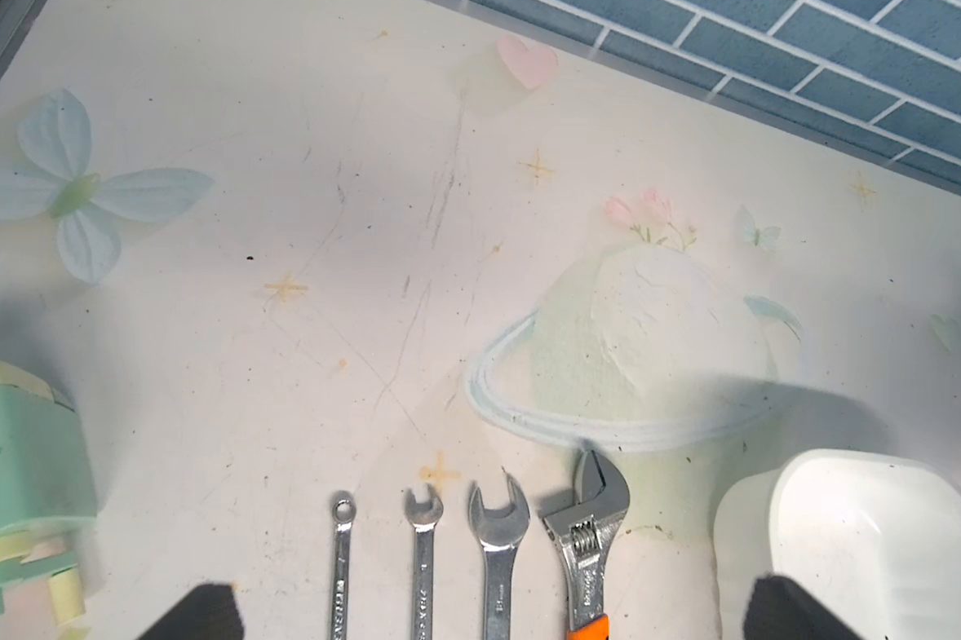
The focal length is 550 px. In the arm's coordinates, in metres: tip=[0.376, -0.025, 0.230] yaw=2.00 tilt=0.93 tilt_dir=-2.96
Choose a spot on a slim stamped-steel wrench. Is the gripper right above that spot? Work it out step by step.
Slim stamped-steel wrench: pixel (342, 498)
Going straight down, the gripper lands at: (359, 551)
Error right in the image ≈ -0.012 m
Error up in the image ≈ 0.024 m
Image right, in the arm's axes = (cos(yaw), sin(yaw)) = (cos(2.00), sin(2.00)) = (-0.416, 0.909)
Image up, in the arm's axes = (-sin(yaw), cos(yaw)) = (-0.909, -0.416)
Move = error right · image right + error up · image up = -0.012 · (-0.416, 0.909) + 0.024 · (-0.909, -0.416) = (-0.017, -0.021) m
Goal = tip + move = (0.376, -0.025) + (-0.017, -0.021) = (0.359, -0.046) m
Length of the move = √((-0.017)² + (-0.021)²) = 0.027 m
Lined up (within 0.02 m)? 0.027 ≥ 0.02, so no
